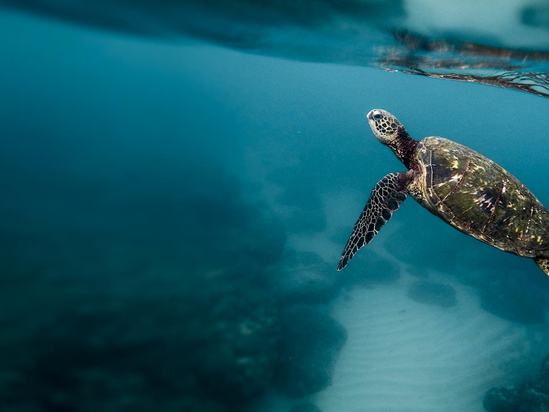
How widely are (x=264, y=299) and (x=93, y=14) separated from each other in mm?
10323

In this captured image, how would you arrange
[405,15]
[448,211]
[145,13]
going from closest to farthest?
1. [448,211]
2. [405,15]
3. [145,13]

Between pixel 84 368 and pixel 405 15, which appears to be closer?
pixel 405 15

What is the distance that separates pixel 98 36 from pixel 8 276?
11604 mm

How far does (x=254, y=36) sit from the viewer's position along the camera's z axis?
1054cm

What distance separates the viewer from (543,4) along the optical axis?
4354mm

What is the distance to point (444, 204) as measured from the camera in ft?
13.5

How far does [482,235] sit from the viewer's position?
3.89 metres

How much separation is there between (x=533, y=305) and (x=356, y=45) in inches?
451

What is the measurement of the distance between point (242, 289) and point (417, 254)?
308 inches

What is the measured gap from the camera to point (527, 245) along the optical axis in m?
3.70

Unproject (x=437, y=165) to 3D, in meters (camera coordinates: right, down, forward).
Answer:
(2.60, -0.63, 4.32)

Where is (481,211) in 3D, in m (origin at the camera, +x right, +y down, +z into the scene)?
(3.02, 0.08, 3.84)

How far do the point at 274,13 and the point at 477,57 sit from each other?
5.83m

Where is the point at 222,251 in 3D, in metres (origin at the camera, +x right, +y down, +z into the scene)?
(-1.78, 1.77, 12.43)

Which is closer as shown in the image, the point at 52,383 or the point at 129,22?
the point at 52,383

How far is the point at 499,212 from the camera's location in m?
3.77

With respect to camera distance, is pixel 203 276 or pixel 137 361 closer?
pixel 137 361

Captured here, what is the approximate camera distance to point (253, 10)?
769 centimetres

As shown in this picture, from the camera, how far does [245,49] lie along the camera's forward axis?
1392 centimetres

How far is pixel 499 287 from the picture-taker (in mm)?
10434

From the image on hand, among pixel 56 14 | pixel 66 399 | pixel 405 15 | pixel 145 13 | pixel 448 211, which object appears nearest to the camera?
pixel 448 211

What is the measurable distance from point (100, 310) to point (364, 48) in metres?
11.2
